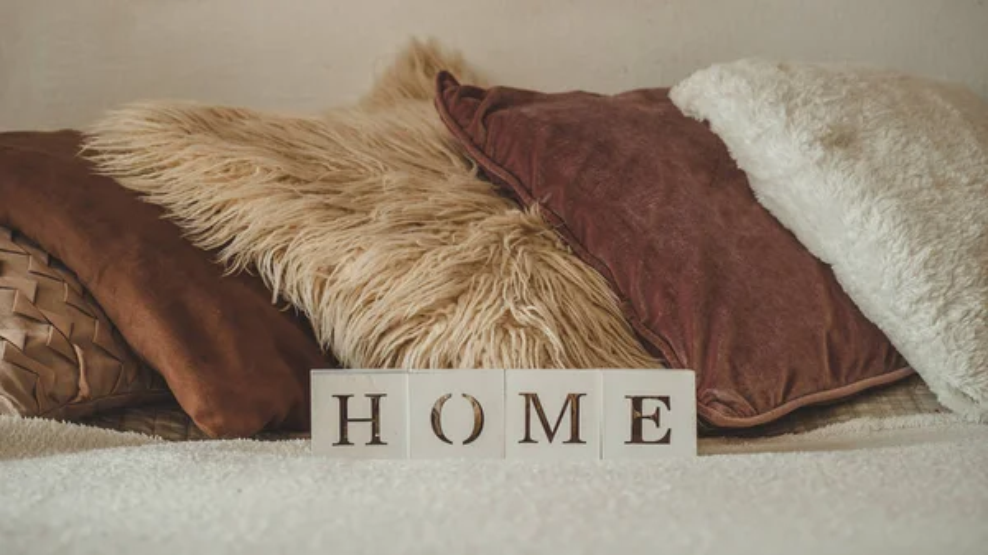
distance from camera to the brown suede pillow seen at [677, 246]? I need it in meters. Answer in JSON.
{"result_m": 1.090}
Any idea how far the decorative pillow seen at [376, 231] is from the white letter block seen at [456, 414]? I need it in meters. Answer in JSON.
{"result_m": 0.215}
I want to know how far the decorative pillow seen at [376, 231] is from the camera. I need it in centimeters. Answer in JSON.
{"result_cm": 107.2}
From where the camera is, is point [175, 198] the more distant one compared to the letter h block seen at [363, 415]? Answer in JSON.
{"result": true}
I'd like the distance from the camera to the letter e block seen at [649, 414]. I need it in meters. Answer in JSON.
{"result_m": 0.912}
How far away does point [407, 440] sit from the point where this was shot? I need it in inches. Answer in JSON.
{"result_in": 35.6}
